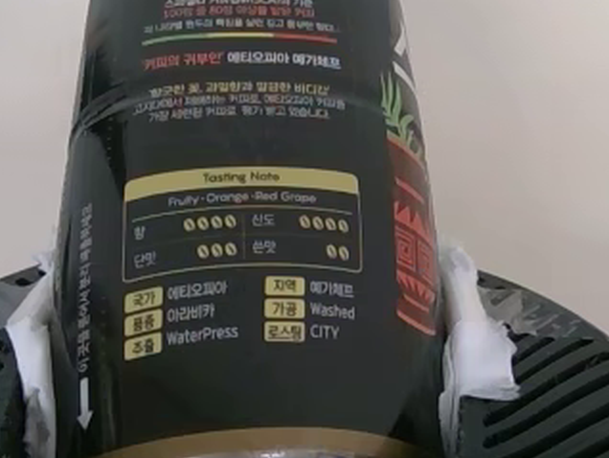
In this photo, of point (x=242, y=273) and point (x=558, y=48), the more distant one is point (x=558, y=48).
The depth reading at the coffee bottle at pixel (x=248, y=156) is 101mm.
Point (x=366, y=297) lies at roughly 97mm from the camera.
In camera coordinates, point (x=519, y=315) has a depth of 101mm.
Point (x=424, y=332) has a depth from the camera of 100mm.
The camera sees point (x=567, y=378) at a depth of 90mm.
